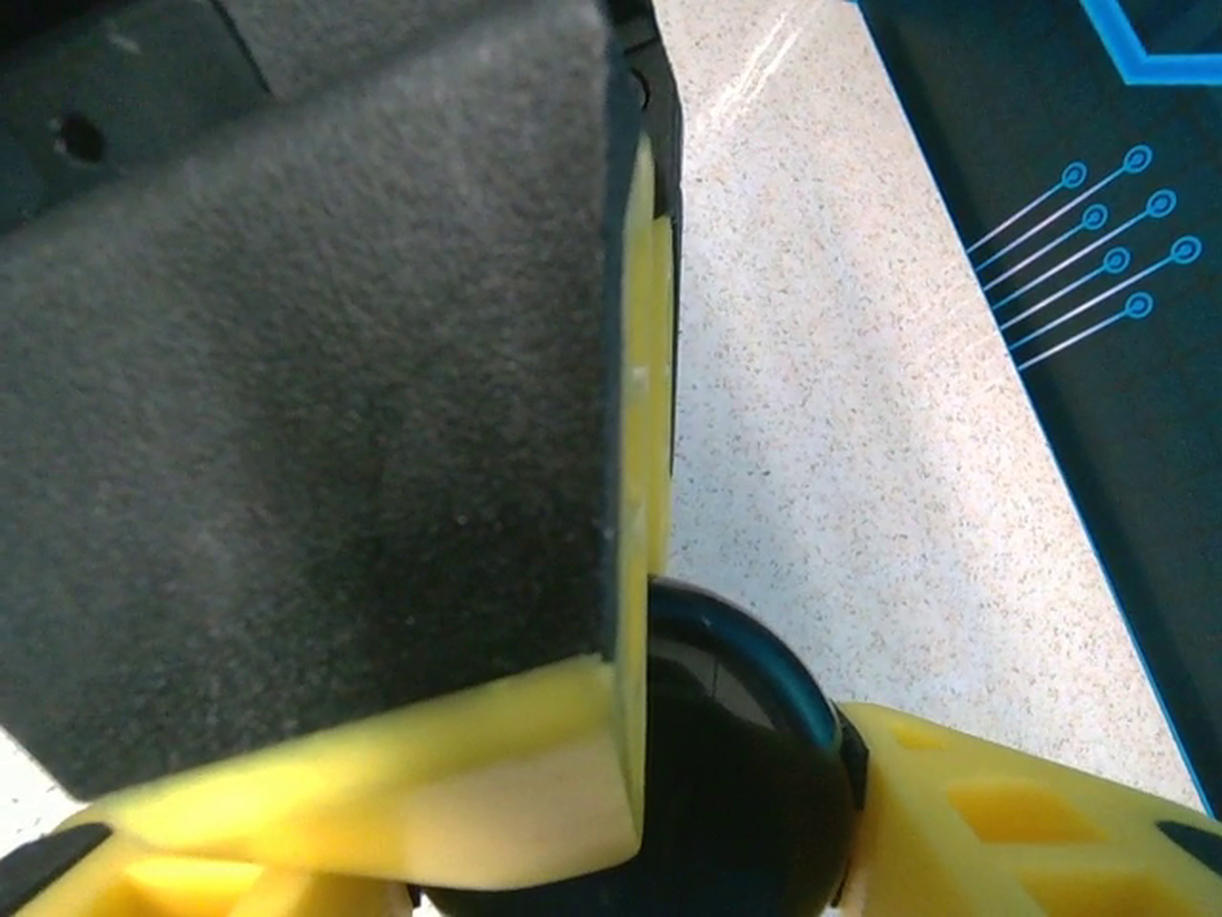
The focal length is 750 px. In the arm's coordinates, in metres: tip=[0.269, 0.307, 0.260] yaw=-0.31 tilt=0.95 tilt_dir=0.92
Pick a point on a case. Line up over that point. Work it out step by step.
Case: at (745, 765)
Going straight down, the gripper lands at: (624, 743)
Gap right in the picture ≈ -0.001 m
Gap up in the picture ≈ -0.003 m
Picture right, in the arm's axes = (cos(yaw), sin(yaw)) = (cos(-0.31), sin(-0.31)) = (0.952, -0.305)
Picture up, in the arm's axes = (-sin(yaw), cos(yaw)) = (0.305, 0.952)
Move = gap right × picture right + gap up × picture up = -0.001 × (0.952, -0.305) + (-0.003) × (0.305, 0.952) = (-0.002, -0.003) m
Target = tip + move = (0.269, 0.307) + (-0.002, -0.003) = (0.267, 0.304) m
Distance to move = √((-0.002)² + (-0.003)²) = 0.004 m
Lined up before the move (within 0.02 m)? 0.004 < 0.02, so yes
